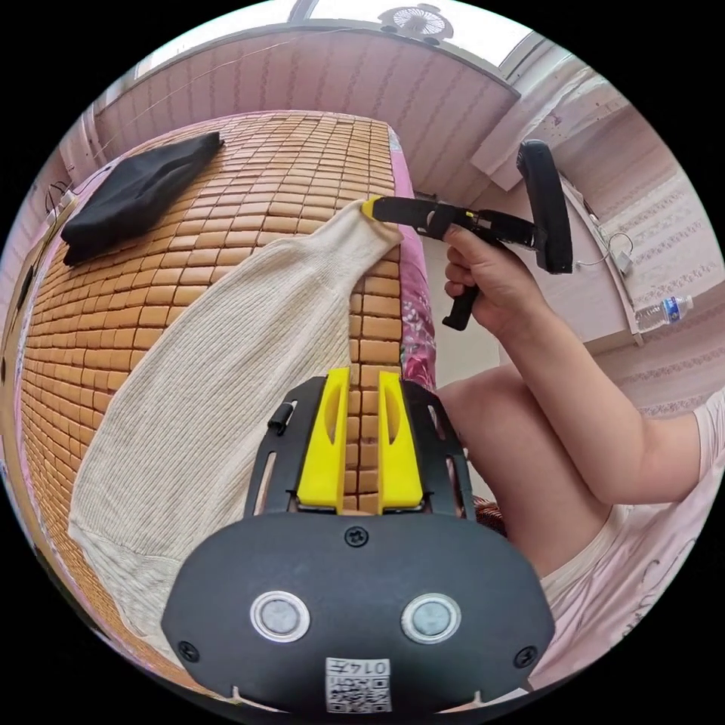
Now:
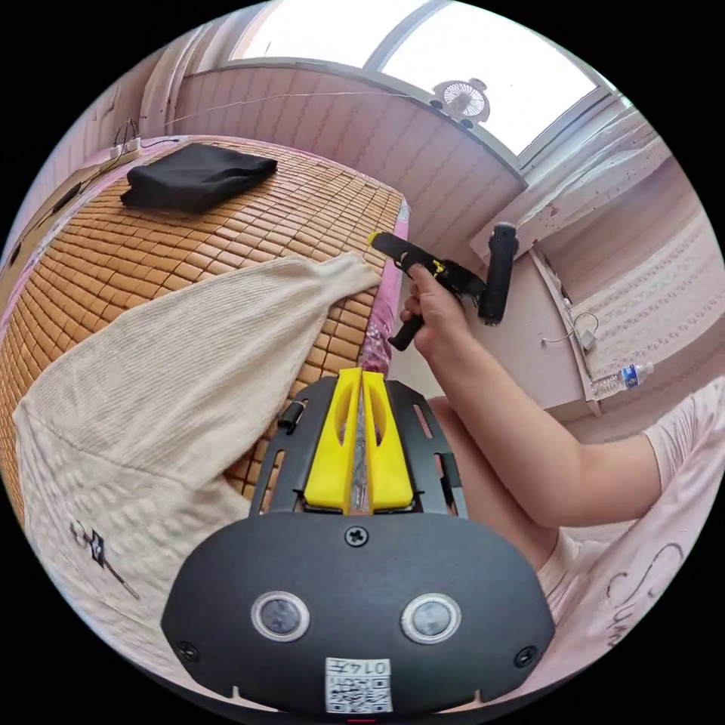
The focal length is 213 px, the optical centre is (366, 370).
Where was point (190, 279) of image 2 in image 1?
[160, 326]
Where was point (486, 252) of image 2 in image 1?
[493, 168]
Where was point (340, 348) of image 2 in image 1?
[376, 352]
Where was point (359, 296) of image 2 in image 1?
[378, 268]
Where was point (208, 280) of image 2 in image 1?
[180, 318]
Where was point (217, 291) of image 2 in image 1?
[195, 330]
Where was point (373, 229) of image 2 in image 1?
[366, 170]
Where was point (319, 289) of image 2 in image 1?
[325, 276]
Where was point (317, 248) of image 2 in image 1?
[302, 216]
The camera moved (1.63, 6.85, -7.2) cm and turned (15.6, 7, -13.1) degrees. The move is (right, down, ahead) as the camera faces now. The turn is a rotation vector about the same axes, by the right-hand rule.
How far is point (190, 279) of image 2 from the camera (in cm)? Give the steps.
Match in image 1: (160, 326)
Lens distortion: too large to triangulate
Depth ≈ 21.8 cm
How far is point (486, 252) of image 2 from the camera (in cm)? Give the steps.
Match in image 1: (493, 168)
Lens distortion: too large to triangulate
Depth ≈ 109.5 cm
